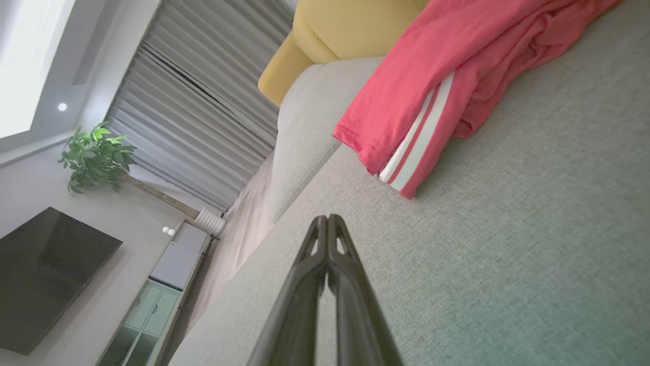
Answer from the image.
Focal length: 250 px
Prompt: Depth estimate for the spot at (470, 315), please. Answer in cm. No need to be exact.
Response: About 13 centimeters from the camera.

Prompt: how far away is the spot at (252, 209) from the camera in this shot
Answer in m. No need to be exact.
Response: Maybe 2.59 meters.

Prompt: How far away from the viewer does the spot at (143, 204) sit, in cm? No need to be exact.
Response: Approximately 317 centimeters.

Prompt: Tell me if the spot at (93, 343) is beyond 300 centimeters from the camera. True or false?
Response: false

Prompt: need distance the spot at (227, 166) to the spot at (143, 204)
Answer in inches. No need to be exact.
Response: 47 inches

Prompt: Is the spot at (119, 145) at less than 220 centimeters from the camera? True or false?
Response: false

